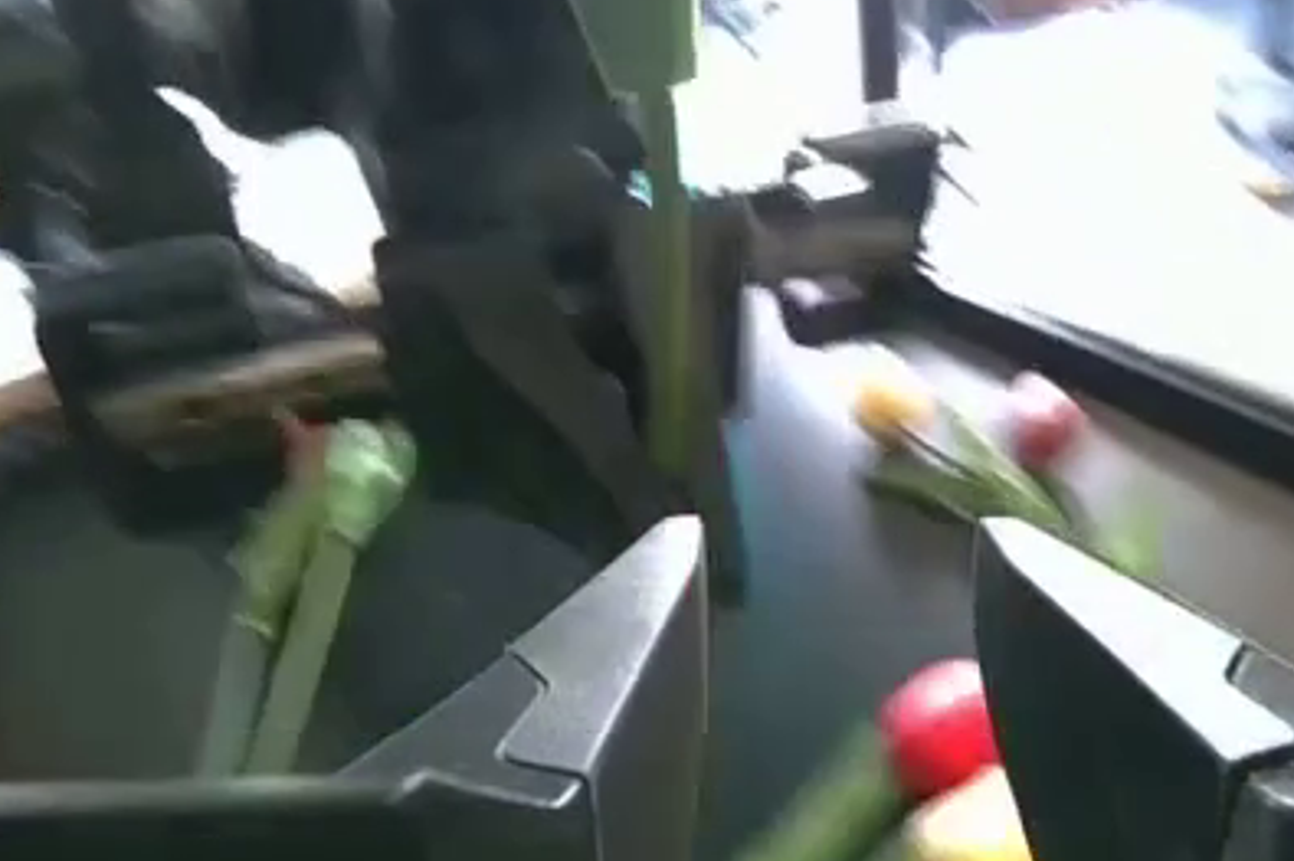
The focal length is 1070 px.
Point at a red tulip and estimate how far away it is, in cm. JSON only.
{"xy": [935, 718], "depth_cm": 33.4}
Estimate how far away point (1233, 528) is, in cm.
44.4
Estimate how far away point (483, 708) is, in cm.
6.5
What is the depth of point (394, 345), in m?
0.194
